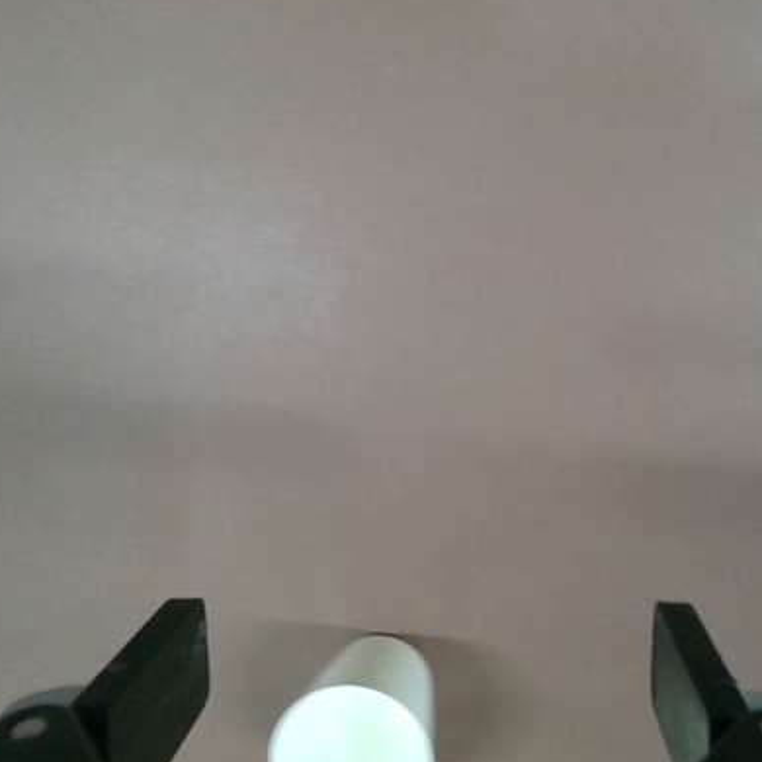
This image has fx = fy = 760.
Operator: Work out whether, in its camera frame, the gripper shifts up or down to point straight at the cup at 350,753.
A) up B) down
Robot: B
Operator: What depth would a depth sensor at the camera report for the cup at 350,753?
A) 0.359 m B) 0.194 m C) 0.105 m
Robot: A
Operator: Lateral shift needed to align the end effector with the cup at 350,753?
A) 0.050 m to the left B) 0.050 m to the right
Robot: A
